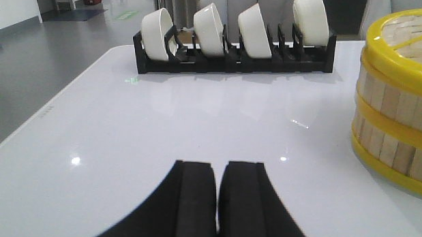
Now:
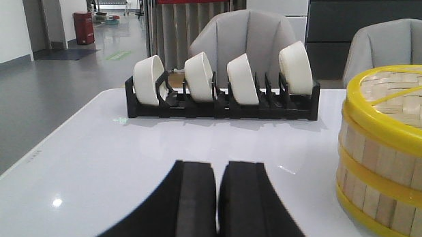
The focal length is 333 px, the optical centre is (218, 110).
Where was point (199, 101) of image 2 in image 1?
[210, 56]
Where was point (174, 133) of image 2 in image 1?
[185, 88]
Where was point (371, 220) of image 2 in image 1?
[388, 168]
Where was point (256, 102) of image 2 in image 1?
[269, 55]
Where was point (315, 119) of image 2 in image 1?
[330, 71]
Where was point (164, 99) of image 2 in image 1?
[174, 54]
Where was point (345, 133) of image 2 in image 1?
[364, 81]
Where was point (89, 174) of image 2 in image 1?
[102, 129]
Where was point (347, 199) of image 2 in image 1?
[363, 149]
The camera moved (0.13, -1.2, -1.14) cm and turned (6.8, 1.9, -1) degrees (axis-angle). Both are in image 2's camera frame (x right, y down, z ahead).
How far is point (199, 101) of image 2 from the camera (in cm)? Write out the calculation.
In image 1: (210, 56)
Lens distortion: small
With the camera's turn undone = (210, 56) rotated by (-6.8, -1.9, 1) degrees = (200, 96)
Parallax in y = 96 - 101 = -5 px, too small to triangulate
Estimated depth ~ 72.7 cm
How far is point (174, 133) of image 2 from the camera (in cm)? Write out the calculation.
In image 1: (185, 88)
Lens distortion: small
With the camera's turn undone = (185, 88) rotated by (-6.8, -1.9, 1) degrees = (174, 127)
Parallax in y = 127 - 133 = -6 px, too small to triangulate
Estimated depth ~ 64.4 cm
